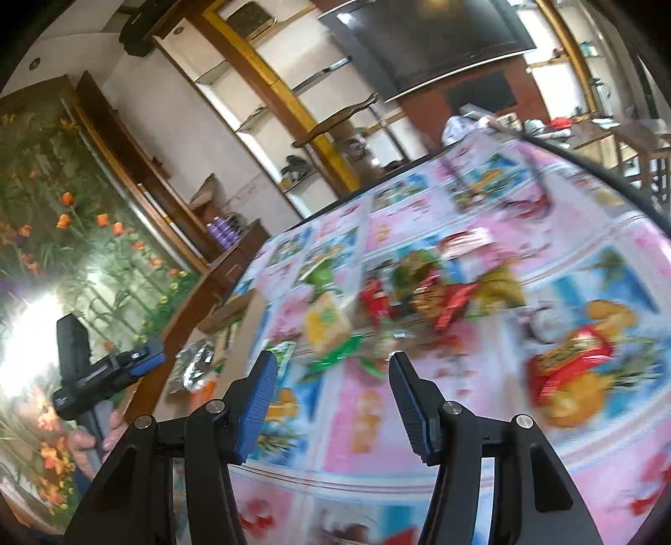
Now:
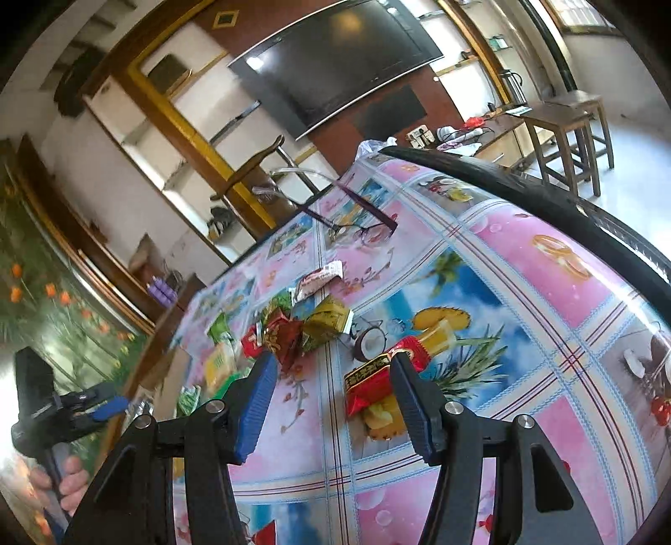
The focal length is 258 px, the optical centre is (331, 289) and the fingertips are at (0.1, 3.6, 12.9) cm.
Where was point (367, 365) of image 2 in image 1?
[563, 347]
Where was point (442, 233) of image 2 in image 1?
[602, 229]
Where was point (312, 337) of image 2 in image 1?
[481, 306]
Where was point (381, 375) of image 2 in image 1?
[580, 358]
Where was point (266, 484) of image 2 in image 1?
[407, 480]
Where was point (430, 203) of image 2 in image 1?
[581, 196]
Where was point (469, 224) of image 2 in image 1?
[627, 228]
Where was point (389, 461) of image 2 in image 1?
[570, 452]
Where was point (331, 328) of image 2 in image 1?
[514, 299]
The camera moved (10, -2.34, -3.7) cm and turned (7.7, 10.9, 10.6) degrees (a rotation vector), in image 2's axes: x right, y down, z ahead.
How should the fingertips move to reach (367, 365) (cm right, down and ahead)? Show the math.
Same point in image 1: (563, 347)
Lens distortion: too large to triangulate
Depth ~ 16.2 cm
Right of the camera ~ 2.4 cm
Down from the camera ~ 4.9 cm
Offset = (right, down, depth) - fingertips = (2.4, 4.9, 16.2) - (0.1, 3.6, 12.9) = (2.3, 1.3, 3.3) cm
Would closing now pinch that exact spot? no
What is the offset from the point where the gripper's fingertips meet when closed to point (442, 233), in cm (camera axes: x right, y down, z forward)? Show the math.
Same point in image 1: (602, 229)
Lens distortion: too large to triangulate
Depth ~ 21.2 cm
Right of the camera ~ 10.0 cm
Down from the camera ~ -5.0 cm
Offset = (right, down, depth) - fingertips = (10.0, -5.0, 21.2) - (0.1, 3.6, 12.9) = (9.9, -8.6, 8.3) cm
Would closing now pinch that exact spot? no
